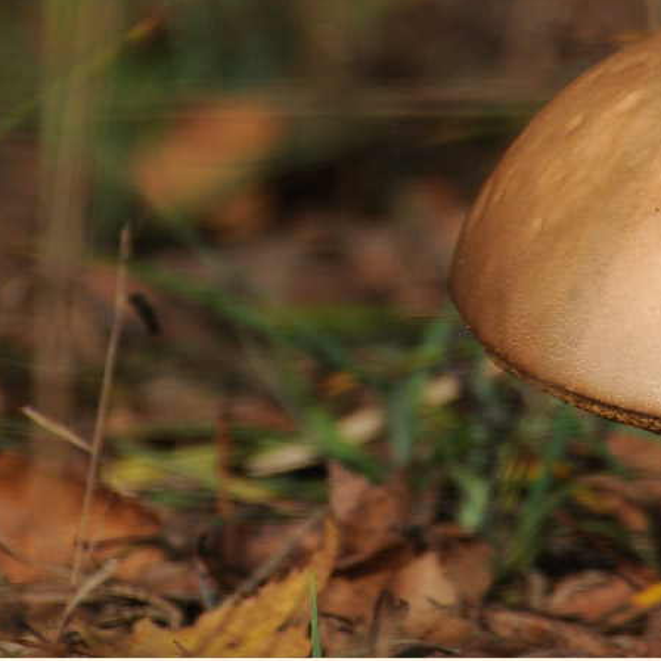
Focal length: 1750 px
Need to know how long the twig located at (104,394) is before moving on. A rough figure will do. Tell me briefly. Maybe 7 centimeters.
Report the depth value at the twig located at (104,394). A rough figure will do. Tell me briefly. The twig located at (104,394) sits about 32 centimeters away.
